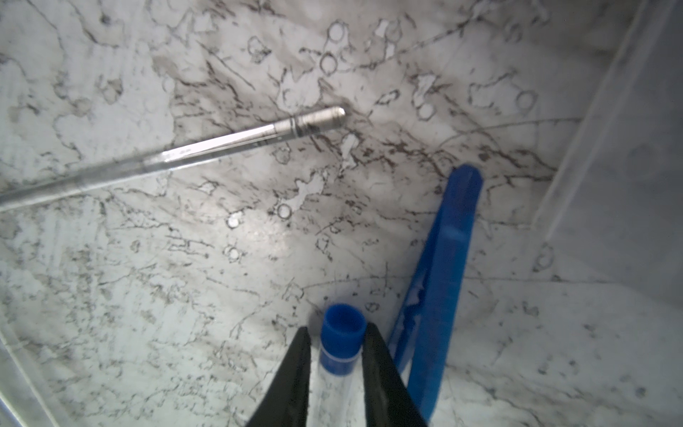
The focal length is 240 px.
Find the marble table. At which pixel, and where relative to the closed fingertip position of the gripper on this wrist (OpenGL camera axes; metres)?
(148, 296), offset (-0.076, 0.014, -0.007)

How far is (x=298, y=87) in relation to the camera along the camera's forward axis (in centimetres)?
7.5

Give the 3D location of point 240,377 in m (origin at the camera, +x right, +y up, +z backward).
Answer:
(-0.041, -0.073, -0.108)

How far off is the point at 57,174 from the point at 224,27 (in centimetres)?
8.3

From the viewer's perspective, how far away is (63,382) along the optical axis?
0.119 metres

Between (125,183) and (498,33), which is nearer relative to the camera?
(498,33)

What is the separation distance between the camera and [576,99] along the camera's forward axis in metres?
0.070

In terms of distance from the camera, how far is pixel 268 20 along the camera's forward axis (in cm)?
7.1

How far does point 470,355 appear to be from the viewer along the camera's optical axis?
0.094 m

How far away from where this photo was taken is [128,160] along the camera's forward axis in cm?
8.6

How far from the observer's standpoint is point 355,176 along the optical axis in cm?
8.1

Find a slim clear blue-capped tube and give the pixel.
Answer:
[340,349]

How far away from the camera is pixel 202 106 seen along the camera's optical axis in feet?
0.260

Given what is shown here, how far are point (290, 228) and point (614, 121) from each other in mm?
105

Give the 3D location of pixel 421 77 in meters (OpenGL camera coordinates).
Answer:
(0.027, 0.036, -0.072)

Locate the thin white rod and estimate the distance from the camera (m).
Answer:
(221,143), 0.082 m

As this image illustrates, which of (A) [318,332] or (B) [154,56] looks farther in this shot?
(A) [318,332]

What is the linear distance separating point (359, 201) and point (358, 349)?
0.168ft
